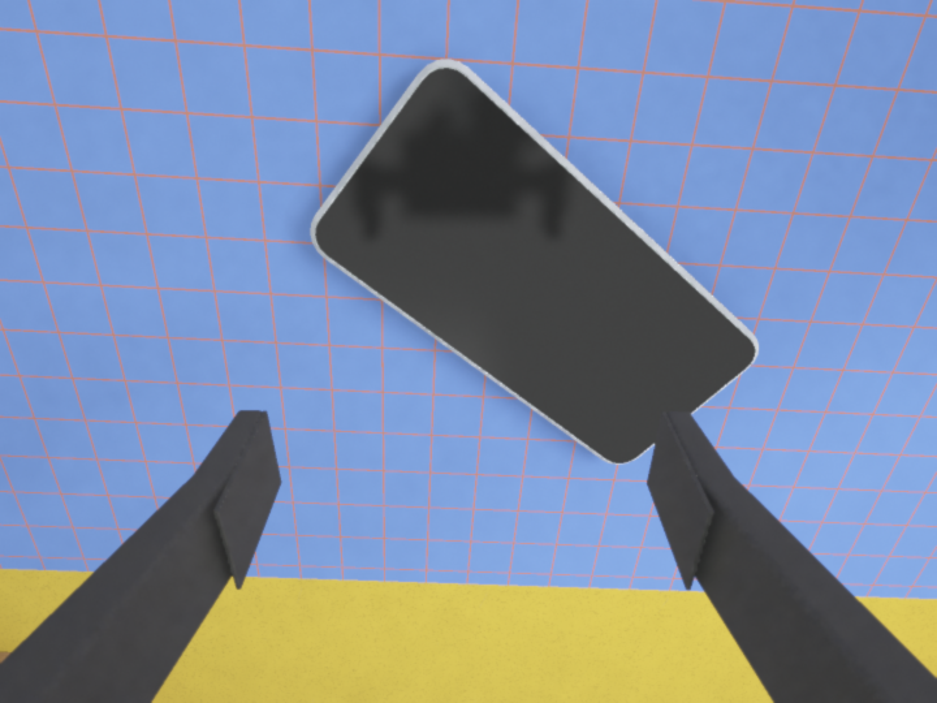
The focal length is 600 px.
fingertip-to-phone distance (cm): 9
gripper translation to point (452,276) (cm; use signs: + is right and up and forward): [0, 0, 9]
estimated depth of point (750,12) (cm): 17
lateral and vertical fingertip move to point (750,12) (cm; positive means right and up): [8, 8]
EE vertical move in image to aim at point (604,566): down
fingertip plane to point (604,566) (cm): 9
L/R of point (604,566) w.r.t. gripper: right
